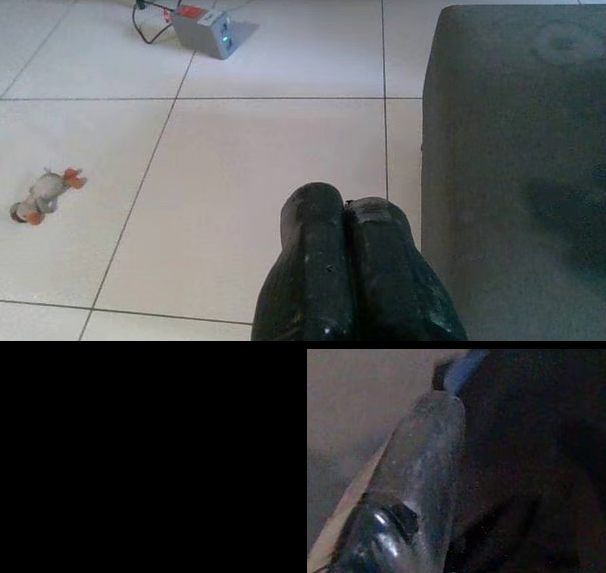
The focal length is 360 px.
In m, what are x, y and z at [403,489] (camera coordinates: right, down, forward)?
(-0.009, 0.005, 0.062)

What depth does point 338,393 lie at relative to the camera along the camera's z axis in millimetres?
332

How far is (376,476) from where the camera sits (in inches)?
2.54

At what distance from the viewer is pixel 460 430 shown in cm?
8.6

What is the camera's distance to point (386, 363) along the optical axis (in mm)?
345

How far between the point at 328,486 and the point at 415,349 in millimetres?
153

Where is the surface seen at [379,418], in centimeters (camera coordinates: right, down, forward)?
(-6.4, -3.6, 31.3)

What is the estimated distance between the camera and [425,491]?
65 mm

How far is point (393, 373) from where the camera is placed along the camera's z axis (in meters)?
0.337

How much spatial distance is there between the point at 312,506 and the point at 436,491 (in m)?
0.235

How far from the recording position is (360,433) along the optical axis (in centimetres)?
30.8

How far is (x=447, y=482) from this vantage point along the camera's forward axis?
7.3 centimetres

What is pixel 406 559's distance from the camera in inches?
2.50

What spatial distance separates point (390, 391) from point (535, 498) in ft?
0.731

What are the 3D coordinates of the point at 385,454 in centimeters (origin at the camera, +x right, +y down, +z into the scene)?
(-1.3, -0.1, 6.9)
